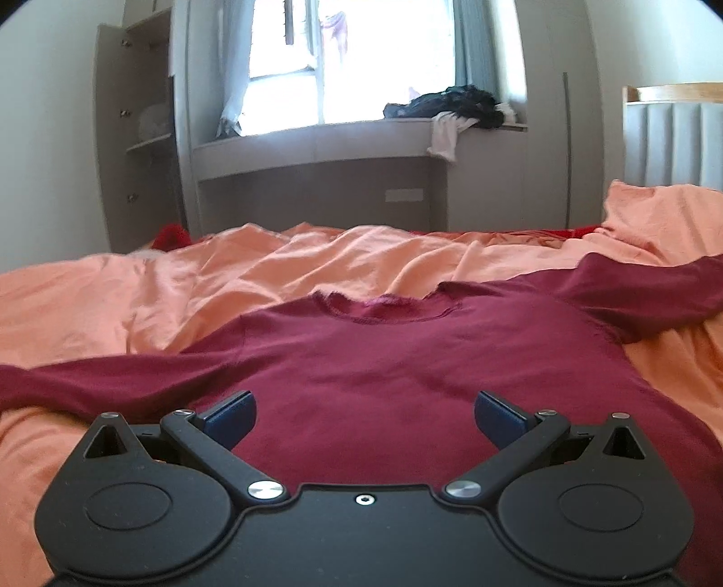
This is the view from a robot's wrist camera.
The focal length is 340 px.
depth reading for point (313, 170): 2.01 m.
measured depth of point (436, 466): 0.16 m.
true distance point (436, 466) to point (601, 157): 2.09 m.
